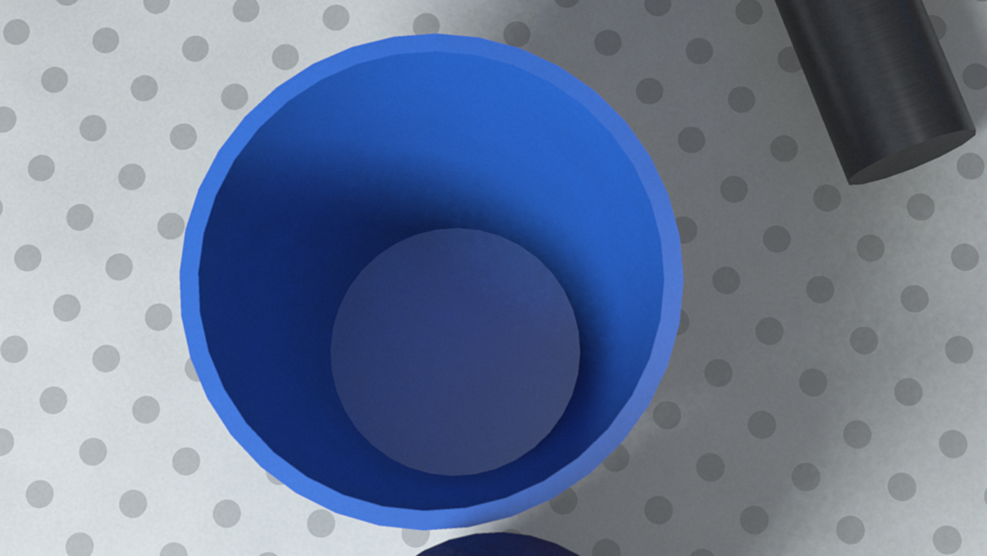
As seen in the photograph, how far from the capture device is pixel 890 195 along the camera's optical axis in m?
0.39

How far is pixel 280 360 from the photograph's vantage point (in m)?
0.35

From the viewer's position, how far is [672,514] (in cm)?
38.3

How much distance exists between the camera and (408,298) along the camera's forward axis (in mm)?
388

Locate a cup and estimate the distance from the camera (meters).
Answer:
(431, 281), 0.389 meters

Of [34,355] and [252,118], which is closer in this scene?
[252,118]

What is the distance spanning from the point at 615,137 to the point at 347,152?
0.181ft

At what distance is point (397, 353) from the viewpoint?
386 millimetres

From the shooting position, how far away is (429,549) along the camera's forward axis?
0.29 meters

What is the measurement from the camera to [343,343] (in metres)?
0.39

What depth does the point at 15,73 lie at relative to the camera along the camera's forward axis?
40.3cm

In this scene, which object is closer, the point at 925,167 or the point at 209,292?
the point at 209,292

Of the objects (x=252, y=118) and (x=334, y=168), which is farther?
(x=334, y=168)

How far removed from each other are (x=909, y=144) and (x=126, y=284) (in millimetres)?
158

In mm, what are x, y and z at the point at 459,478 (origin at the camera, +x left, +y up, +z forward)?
(7, -38, 373)

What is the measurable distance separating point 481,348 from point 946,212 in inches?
3.87

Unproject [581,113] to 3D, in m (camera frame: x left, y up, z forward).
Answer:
(-0.014, 0.027, 0.313)

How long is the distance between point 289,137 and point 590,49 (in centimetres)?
9.9
